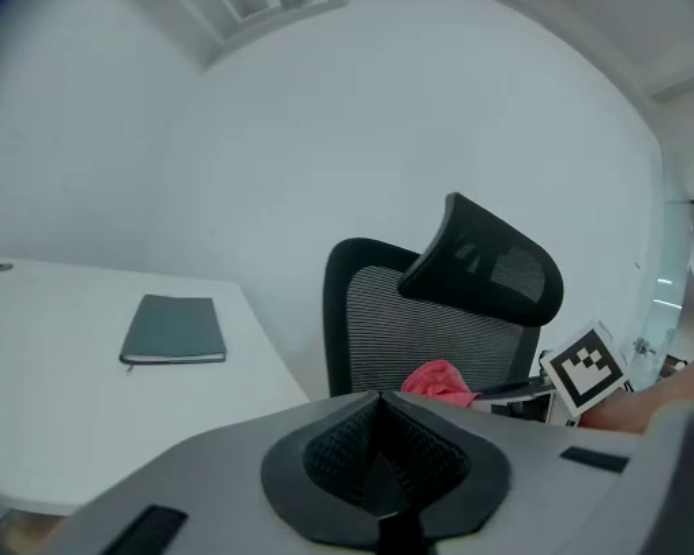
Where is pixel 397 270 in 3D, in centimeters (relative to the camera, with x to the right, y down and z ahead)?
(8.0, -1.1, 31.9)

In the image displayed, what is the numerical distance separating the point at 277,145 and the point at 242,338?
0.603 meters

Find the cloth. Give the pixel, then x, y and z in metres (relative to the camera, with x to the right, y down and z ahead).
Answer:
[438,381], at (0.110, 0.128, 0.218)

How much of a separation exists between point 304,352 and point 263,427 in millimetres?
653

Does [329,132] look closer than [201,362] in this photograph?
No

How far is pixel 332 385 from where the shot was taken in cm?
24.9

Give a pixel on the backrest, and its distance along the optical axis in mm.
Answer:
(390, 332), 293 mm

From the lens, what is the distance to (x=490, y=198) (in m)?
0.551

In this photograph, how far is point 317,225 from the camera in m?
0.627

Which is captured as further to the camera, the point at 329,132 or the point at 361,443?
the point at 329,132

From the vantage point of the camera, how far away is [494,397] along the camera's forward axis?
18.2 cm

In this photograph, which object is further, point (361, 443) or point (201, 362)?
point (201, 362)

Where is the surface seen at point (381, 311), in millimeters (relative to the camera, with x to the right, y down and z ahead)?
(49, 50, 295)

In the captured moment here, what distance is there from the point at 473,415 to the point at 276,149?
784 millimetres

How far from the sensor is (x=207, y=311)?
14.77 inches

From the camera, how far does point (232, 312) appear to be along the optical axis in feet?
1.416

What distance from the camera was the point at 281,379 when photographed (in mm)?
275

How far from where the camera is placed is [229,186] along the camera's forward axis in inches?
25.43

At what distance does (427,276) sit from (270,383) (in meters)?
0.254
